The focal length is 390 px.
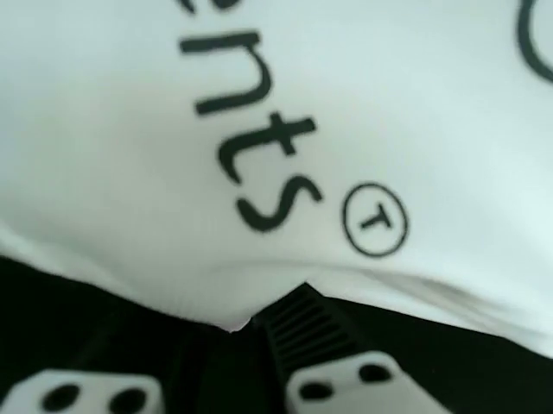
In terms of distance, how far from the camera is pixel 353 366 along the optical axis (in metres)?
0.09

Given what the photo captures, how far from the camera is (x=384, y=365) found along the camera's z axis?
93mm

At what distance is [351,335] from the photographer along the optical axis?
0.345 feet

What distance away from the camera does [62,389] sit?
0.276ft

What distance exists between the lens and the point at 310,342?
0.10 m

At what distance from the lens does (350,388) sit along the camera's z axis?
0.286 feet

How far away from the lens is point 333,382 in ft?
0.29

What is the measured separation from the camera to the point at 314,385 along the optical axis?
0.09m
